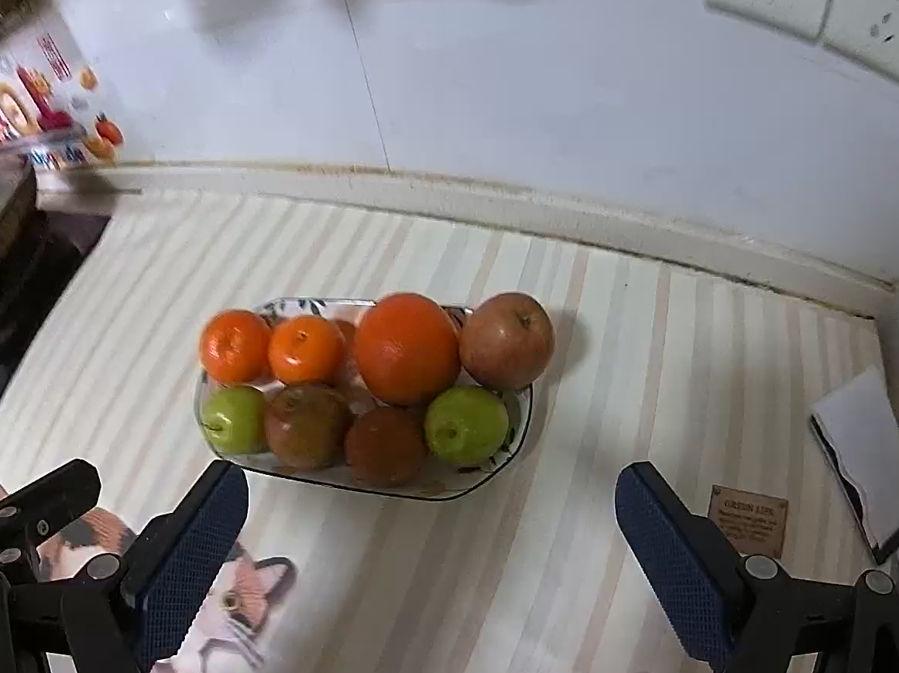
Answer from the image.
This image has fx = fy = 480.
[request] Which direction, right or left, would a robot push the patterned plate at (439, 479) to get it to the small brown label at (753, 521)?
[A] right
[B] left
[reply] A
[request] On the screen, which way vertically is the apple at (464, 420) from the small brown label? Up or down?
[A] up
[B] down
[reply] A
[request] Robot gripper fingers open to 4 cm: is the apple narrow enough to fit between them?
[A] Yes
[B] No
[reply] B
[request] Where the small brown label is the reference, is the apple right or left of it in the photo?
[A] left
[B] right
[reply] A
